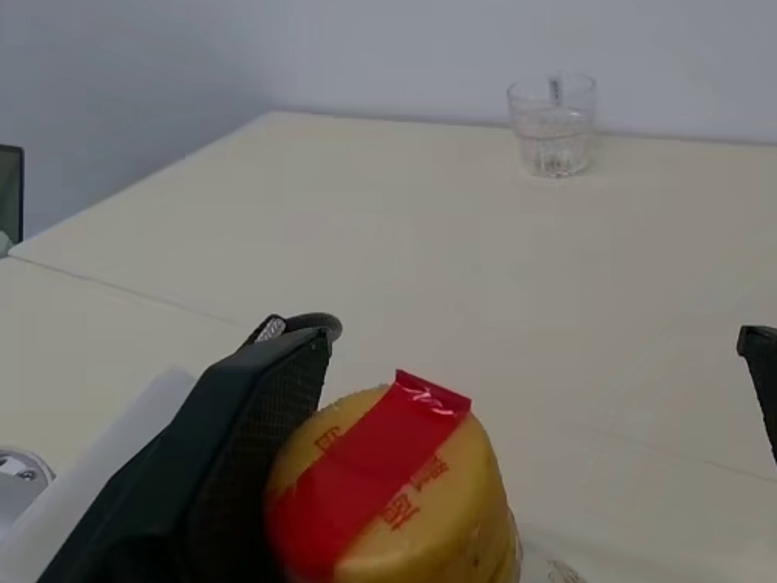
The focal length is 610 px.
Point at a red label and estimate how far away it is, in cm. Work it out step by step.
Pixel: (349, 487)
Edges: (298, 575), (431, 384)
Size in the image = √((431 - 298)² + (575 - 384)²) = 233 px
Actual size ≈ 2.8 cm
Distance = focal length · actual size / size in the image = 610 · 2.8 / 233 = 7.3 cm
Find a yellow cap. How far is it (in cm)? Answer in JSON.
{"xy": [428, 566], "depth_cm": 6.3}
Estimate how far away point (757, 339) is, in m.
0.10
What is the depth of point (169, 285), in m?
0.54
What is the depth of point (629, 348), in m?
0.40
